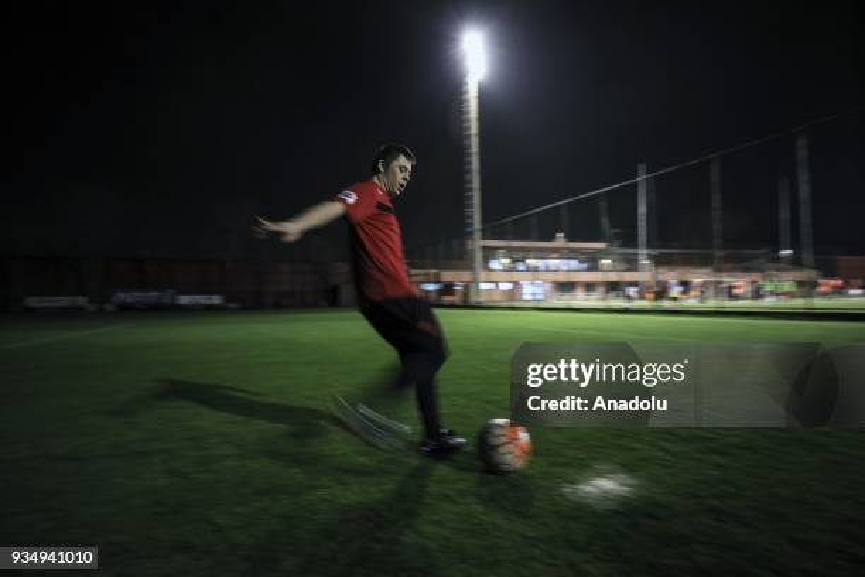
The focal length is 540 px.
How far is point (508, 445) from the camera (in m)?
2.82
